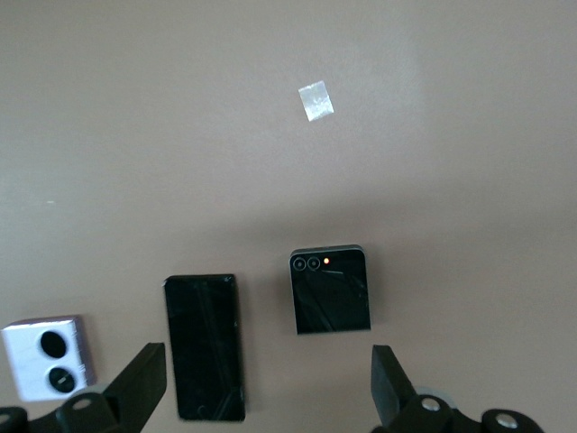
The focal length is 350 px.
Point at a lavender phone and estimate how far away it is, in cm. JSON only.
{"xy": [48, 358], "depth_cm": 36.1}
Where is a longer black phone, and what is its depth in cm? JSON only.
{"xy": [206, 347], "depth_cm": 35.0}
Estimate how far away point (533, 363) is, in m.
0.341
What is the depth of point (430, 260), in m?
0.332
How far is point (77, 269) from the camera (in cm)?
35.9
